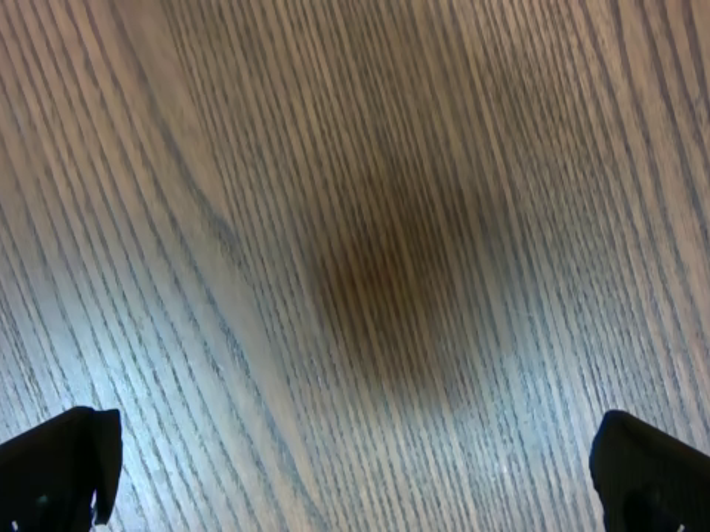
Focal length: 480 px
Q1. Guess how far the spot at column 690, row 204 is from the lens. In inches, please. Leave out the unit.
A1. 6.0

Q2. Estimate depth: the spot at column 337, row 89. In inches, please. Leave out the unit.
A2. 5.9

Q3. How far are the spot at column 690, row 204 and the spot at column 678, row 225 from each other? In inches, please. Leave out the unit.
A3. 0.3

Q4. what is distance between the spot at column 326, row 52 and the spot at column 249, row 121
In inches, please. Leave out the unit.
A4. 1.3

Q5. At what distance from the camera does the spot at column 447, row 441 appear? In inches, please. Leave out the unit.
A5. 6.3

Q6. What's the as-the-crow-flies distance from the spot at column 447, row 441 to the spot at column 337, row 89? In inches, please. Leave out the unit.
A6. 4.7

Q7. what is distance of the spot at column 678, row 225 to the camera
In inches, please. Leave out the unit.
A7. 6.0

Q8. Camera-to-spot at column 228, row 506 range? In inches, please. Leave out the unit.
A8. 6.4

